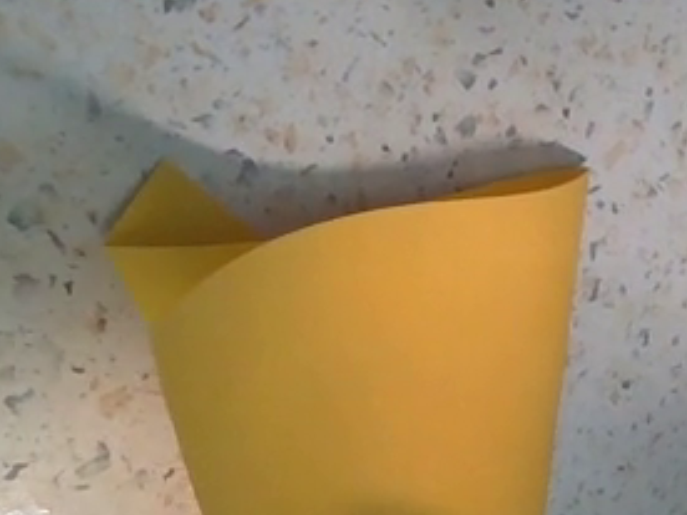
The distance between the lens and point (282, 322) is 13.9 cm.
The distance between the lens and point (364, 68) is 13.5 cm.
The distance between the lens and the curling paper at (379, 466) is 15.9 cm.
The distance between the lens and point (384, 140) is 14.1 cm.
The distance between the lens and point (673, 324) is 19.5 cm.
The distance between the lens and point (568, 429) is 18.8 cm.
